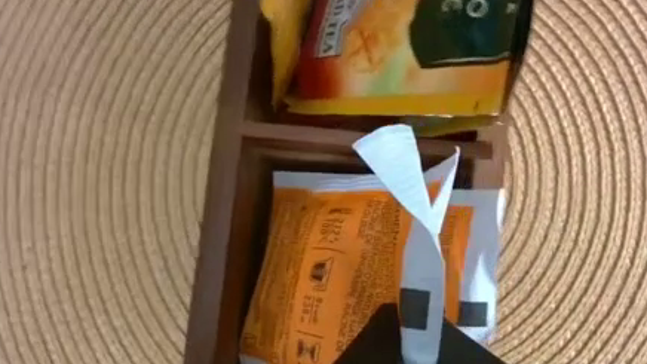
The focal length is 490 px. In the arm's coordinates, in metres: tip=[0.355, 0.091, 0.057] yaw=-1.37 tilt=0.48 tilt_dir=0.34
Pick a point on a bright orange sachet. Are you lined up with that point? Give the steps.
Bright orange sachet: at (339, 281)
Going straight down, the gripper lands at: (411, 325)
Gap right in the picture ≈ -0.019 m
Gap up in the picture ≈ 0.013 m
Picture right, in the arm's axes = (cos(yaw), sin(yaw)) = (cos(-1.37), sin(-1.37)) = (0.199, -0.980)
Picture up, in the arm's axes = (-sin(yaw), cos(yaw)) = (0.980, 0.199)
Move = gap right · picture right + gap up · picture up = -0.019 · (0.199, -0.980) + 0.013 · (0.980, 0.199) = (0.009, 0.021) m
Target = tip + move = (0.355, 0.091) + (0.009, 0.021) = (0.364, 0.112) m
Distance to move = √(0.009² + 0.021²) = 0.023 m
Lined up (within 0.02 m)? 0.023 ≥ 0.02, so no
